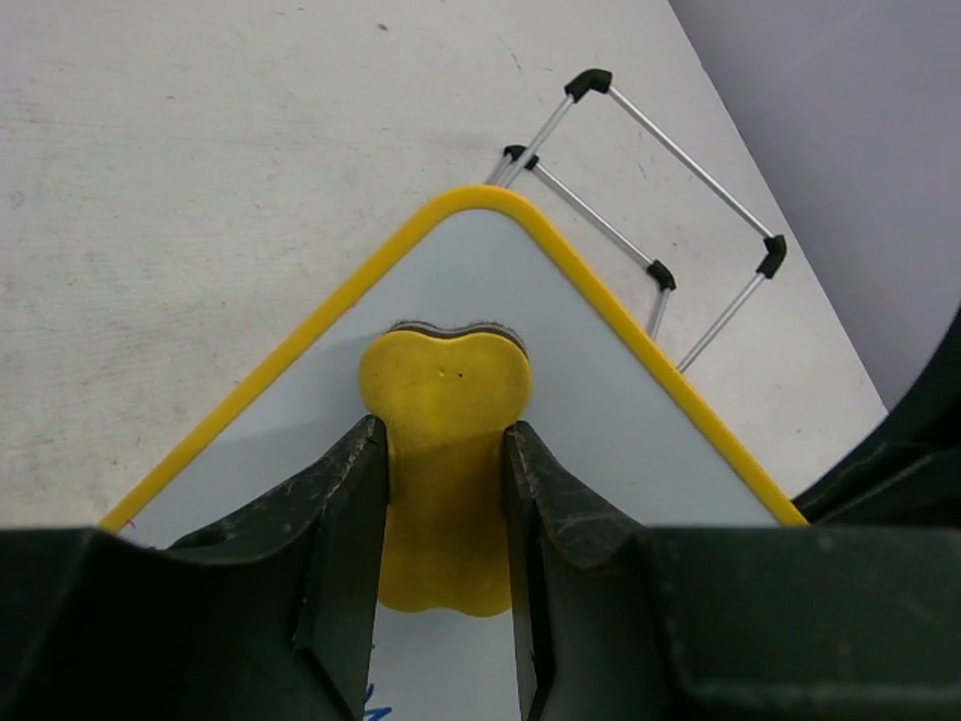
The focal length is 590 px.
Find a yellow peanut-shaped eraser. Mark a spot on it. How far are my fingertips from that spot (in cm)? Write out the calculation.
Where the fingertips would meet: at (447, 432), depth ~ 14.9 cm
Yellow peanut-shaped eraser: at (443, 467), depth ~ 13.7 cm
Ahead = object depth - fingertip depth = 13.7 - 14.9 = -1.2 cm
Right of the fingertips ~ -0.1 cm
Down from the fingertips ~ 0.7 cm
Distance = sqrt(ahead**2 + right**2 + down**2) = sqrt((-1.2)**2 + (-0.1)**2 + 0.7**2) = 1.4 cm
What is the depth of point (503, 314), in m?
0.145
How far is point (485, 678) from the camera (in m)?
0.176
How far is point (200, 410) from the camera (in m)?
0.248
